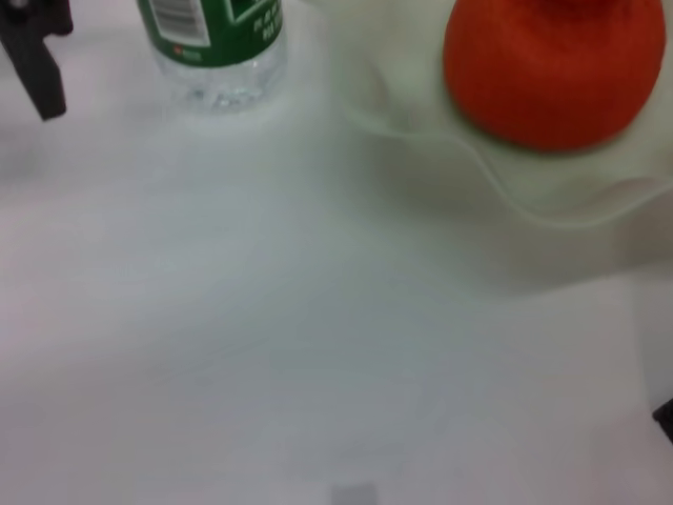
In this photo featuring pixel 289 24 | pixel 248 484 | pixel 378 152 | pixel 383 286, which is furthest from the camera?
pixel 289 24

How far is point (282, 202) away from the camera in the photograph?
265 mm

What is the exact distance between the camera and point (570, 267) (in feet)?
0.822

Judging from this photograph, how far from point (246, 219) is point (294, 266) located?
30 mm

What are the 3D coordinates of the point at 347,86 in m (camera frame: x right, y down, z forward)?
(0.002, -0.078, 0.299)

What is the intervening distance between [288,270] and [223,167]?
59 mm

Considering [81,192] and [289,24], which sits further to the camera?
[289,24]

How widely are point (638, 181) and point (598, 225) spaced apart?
0.094 ft

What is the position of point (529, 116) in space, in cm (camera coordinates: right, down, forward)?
(7.3, -5.4, 25.2)

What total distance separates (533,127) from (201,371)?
0.520ft

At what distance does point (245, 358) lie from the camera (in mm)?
230

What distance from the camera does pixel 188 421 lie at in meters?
0.218

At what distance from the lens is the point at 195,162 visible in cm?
27.5

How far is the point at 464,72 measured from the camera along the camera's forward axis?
26.4 cm

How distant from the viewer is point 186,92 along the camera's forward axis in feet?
0.925

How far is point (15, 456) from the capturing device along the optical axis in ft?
0.695

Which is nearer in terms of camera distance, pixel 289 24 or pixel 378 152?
pixel 378 152

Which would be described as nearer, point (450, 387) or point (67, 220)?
point (450, 387)

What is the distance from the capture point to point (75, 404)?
221mm

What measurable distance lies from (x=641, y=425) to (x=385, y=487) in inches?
3.56

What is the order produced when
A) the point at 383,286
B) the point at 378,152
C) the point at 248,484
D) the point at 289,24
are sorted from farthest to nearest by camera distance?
the point at 289,24, the point at 378,152, the point at 383,286, the point at 248,484

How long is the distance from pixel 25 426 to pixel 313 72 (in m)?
0.193

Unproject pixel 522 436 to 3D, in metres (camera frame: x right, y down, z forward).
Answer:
(0.060, 0.062, 0.217)
